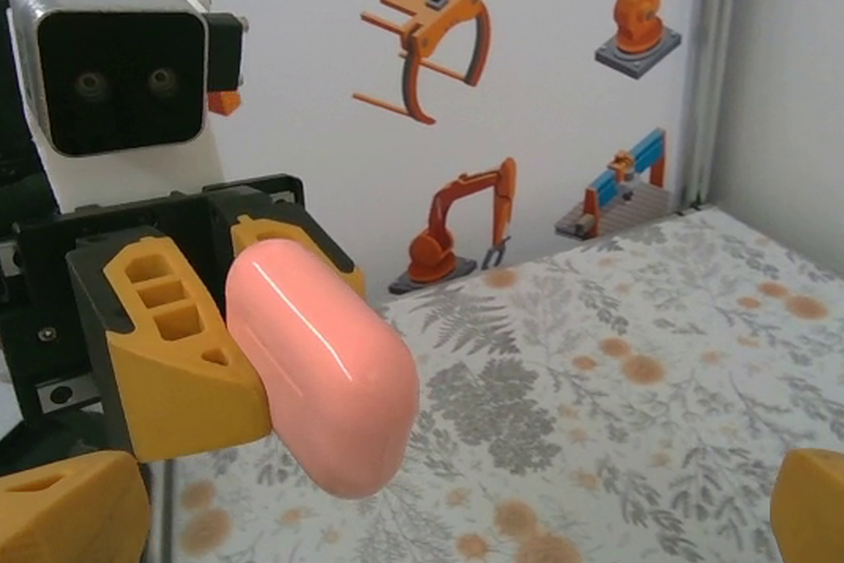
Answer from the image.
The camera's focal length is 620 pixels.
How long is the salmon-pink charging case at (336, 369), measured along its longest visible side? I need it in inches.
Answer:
2.4 in
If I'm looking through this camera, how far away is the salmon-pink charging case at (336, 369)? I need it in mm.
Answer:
121 mm
